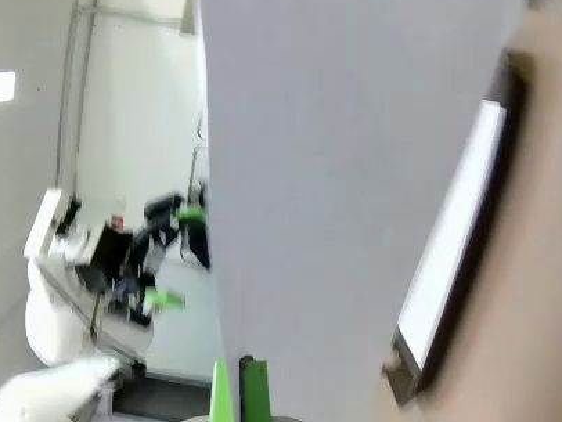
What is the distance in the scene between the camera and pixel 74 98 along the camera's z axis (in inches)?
159.04

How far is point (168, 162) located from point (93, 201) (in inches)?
33.07

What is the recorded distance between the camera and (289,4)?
121mm

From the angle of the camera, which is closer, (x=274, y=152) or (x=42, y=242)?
(x=274, y=152)

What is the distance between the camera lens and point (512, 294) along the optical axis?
0.396 m

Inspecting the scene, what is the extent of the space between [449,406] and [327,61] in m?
0.432

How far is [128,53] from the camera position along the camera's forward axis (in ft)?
13.650

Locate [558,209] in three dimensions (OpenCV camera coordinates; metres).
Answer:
(0.218, -0.004, 0.351)

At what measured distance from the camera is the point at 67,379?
2.329ft

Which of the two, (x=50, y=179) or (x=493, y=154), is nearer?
(x=493, y=154)

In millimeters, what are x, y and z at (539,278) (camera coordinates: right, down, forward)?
(207, 51, 360)

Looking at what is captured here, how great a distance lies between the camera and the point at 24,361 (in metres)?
3.712

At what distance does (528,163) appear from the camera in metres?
0.405

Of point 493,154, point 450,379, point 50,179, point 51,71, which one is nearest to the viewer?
point 493,154

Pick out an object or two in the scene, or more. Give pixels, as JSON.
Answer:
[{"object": "sheet", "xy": [346, 141]}]

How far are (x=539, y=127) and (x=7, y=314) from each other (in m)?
3.816

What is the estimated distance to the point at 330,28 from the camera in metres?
0.129

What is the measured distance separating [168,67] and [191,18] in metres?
0.479
